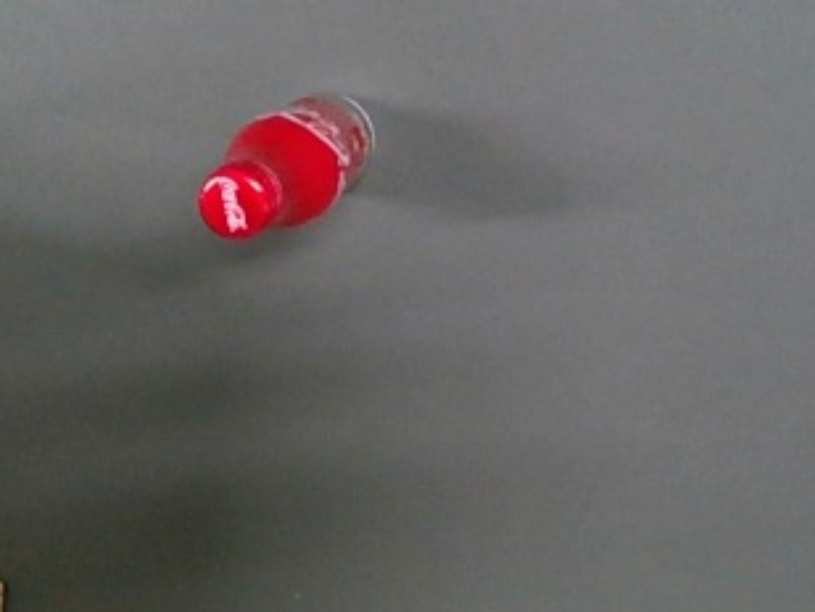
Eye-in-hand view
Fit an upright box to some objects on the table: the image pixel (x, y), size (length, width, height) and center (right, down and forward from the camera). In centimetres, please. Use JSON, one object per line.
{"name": "red soda bottle", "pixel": [286, 167], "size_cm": [4.6, 4.1, 19.0], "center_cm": [-4.6, -7.3, 47.3]}

